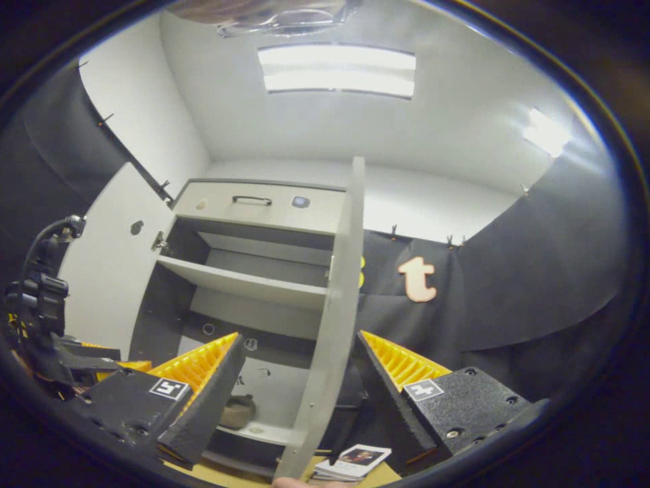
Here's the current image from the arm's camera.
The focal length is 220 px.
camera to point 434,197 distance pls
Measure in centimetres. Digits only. 184.2
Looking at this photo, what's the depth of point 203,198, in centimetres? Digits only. 56.0
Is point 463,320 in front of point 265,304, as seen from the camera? No.
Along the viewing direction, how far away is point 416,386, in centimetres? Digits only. 6.6
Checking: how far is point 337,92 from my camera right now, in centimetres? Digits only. 136.5
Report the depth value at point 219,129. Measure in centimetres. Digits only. 178.1
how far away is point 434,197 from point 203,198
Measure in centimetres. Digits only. 193.9
